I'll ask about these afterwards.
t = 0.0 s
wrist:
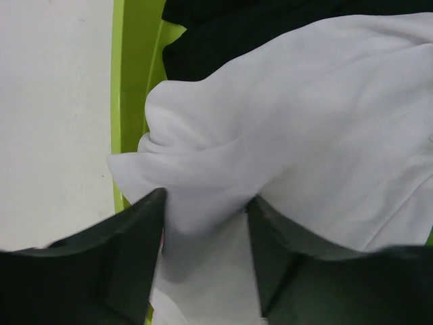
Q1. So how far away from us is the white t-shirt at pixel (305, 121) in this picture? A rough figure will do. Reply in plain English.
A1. Roughly 14 centimetres from the viewpoint.

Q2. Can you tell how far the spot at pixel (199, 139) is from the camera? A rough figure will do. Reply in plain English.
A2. Roughly 15 centimetres.

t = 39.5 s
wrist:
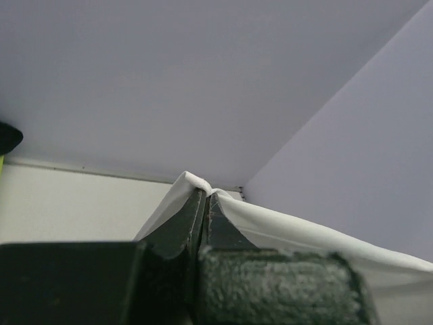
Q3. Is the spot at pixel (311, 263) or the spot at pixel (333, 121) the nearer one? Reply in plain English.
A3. Going with the spot at pixel (311, 263).

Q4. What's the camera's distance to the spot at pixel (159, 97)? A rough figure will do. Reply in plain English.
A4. It's roughly 71 centimetres from the lens.

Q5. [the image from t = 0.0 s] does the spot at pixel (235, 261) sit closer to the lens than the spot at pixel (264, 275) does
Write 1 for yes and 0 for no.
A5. 0

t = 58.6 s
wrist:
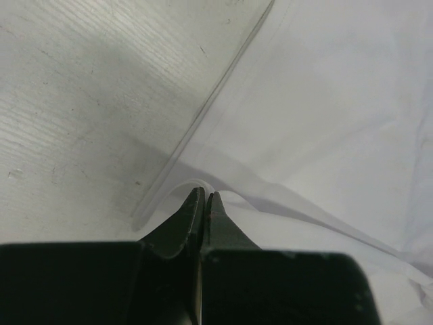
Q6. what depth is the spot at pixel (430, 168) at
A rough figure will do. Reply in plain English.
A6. The spot at pixel (430, 168) sits about 31 centimetres away.

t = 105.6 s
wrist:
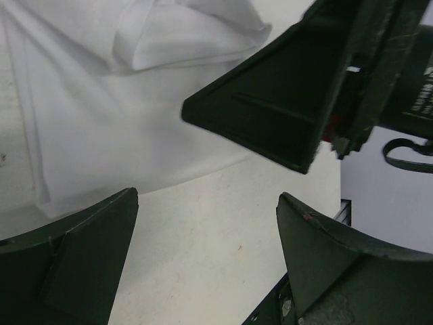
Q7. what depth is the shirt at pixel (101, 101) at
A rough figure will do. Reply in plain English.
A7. Around 19 centimetres.

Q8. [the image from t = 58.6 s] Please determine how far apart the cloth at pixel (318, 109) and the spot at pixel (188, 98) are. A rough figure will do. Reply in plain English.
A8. Just about 11 centimetres.

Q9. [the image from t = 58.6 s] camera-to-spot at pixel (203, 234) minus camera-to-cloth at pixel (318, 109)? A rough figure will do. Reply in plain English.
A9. My estimate is -13 centimetres.

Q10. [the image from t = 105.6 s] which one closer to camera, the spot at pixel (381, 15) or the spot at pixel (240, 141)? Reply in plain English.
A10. I'd say the spot at pixel (381, 15).

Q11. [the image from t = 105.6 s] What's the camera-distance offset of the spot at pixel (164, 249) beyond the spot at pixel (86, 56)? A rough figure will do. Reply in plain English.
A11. 6 centimetres.

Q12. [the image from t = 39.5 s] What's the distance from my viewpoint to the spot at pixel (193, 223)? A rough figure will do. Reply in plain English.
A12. Looks like 10 centimetres.

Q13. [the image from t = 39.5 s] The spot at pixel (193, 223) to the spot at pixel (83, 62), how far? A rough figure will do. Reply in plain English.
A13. The distance is about 60 centimetres.

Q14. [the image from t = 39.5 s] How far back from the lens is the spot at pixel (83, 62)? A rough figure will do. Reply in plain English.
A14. Somewhere near 57 centimetres.

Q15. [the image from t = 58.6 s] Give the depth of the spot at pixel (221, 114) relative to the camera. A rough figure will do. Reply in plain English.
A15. The spot at pixel (221, 114) sits about 19 centimetres away.

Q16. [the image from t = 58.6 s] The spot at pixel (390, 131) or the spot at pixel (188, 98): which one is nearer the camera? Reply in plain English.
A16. Should be the spot at pixel (188, 98).

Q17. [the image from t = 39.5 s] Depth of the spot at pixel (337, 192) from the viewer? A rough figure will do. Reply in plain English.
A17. Maybe 90 centimetres.

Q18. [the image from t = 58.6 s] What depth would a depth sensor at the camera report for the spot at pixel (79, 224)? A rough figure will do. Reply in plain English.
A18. I'd say 18 centimetres.

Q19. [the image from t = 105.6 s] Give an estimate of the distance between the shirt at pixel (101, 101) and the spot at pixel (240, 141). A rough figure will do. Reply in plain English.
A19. I'd say 11 centimetres.

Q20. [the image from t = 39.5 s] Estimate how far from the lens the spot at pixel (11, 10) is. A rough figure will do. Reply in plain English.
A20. That's 46 centimetres.

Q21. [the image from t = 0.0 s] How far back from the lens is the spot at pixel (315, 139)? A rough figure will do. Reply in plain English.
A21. That's 14 centimetres.

